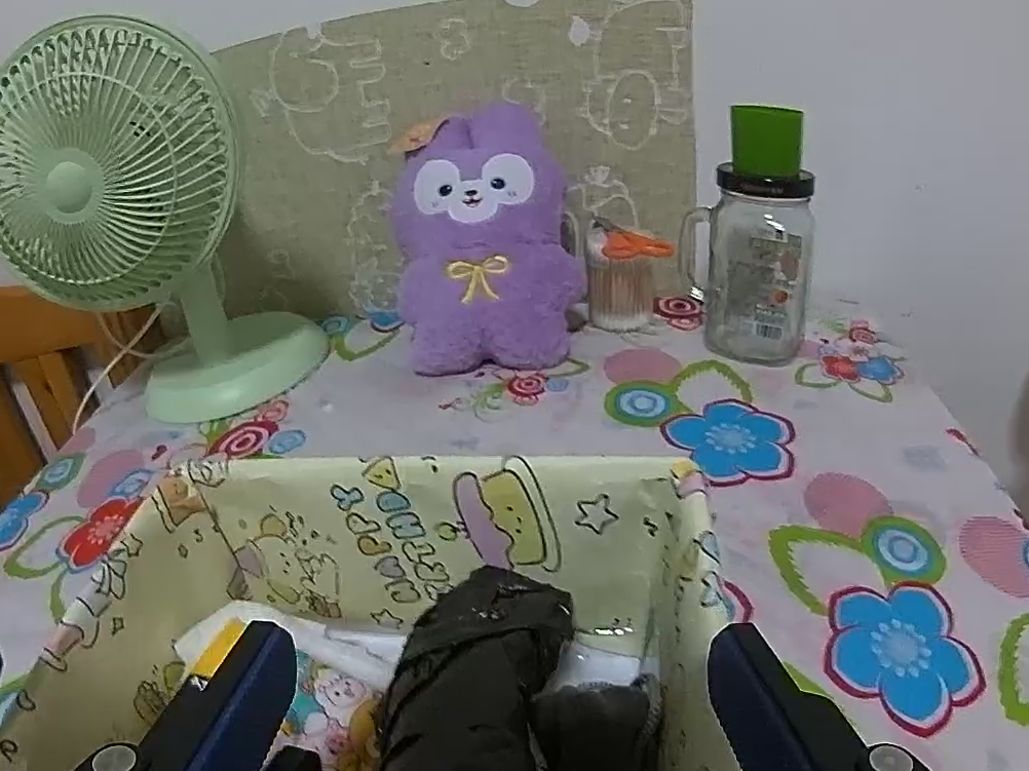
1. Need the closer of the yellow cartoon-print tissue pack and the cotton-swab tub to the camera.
the yellow cartoon-print tissue pack
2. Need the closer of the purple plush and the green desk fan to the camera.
the green desk fan
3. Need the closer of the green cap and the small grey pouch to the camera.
the small grey pouch
